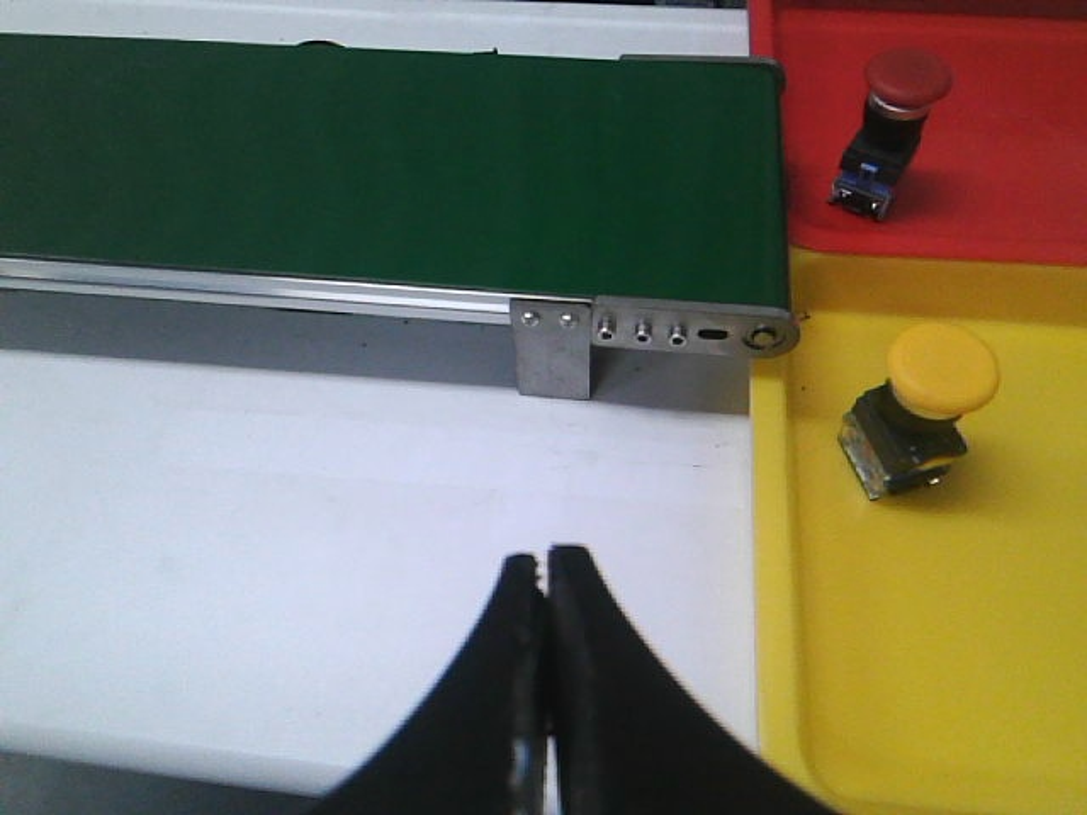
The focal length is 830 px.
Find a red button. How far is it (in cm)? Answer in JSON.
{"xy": [894, 97], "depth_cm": 37.9}
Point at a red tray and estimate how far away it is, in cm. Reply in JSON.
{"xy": [1019, 170], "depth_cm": 45.3}
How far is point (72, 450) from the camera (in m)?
0.384
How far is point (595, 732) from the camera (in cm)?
7.1
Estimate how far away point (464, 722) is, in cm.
7.3
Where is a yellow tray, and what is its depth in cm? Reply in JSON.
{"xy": [901, 646], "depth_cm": 31.8}
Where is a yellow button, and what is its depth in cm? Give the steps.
Location: (933, 399)
Edges: (942, 321), (942, 420)
Size in pixels = 420 - 321 = 99 px
True size ≈ 3.7 cm
Depth = focal length × true size / size in pixels = 830 × 3.7 / 99 = 31.0 cm
